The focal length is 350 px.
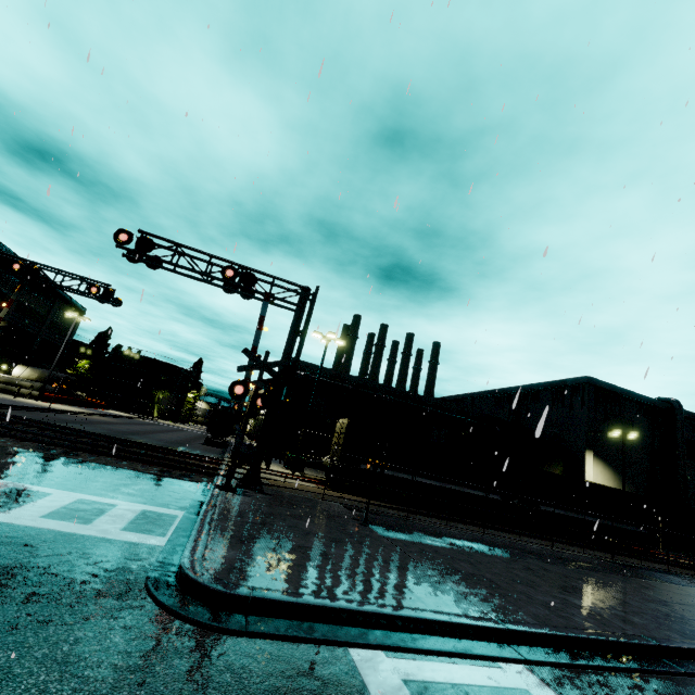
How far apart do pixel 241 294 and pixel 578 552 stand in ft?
70.0

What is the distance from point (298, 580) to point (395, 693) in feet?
7.45

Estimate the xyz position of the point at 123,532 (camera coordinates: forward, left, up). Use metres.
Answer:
(6.75, 4.36, -3.60)

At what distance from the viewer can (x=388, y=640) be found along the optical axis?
4898mm

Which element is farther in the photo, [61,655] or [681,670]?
[681,670]

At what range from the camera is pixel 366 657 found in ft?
14.7

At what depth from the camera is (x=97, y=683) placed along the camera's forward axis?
309cm

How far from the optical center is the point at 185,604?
458 cm

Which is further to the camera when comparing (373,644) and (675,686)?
(675,686)

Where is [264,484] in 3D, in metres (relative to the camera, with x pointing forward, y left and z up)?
(15.34, 3.67, -6.06)

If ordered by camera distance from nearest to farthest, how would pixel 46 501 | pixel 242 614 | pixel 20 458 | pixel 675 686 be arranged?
pixel 242 614 < pixel 675 686 < pixel 46 501 < pixel 20 458

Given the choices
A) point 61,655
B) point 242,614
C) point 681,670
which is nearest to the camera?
point 61,655

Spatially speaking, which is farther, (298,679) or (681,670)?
(681,670)

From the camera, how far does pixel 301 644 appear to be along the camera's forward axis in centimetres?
443

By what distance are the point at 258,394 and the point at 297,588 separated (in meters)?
9.21

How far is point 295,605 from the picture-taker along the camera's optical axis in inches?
192

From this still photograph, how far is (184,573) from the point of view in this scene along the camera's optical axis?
5031 mm

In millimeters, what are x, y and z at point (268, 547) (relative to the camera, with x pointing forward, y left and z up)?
(7023, 1591, -4049)

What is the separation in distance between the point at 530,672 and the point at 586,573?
32.5 feet

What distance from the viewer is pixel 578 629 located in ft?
21.1

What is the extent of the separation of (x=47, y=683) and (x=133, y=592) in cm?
183

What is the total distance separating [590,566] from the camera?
51.9 feet

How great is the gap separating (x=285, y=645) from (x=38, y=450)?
13.3m
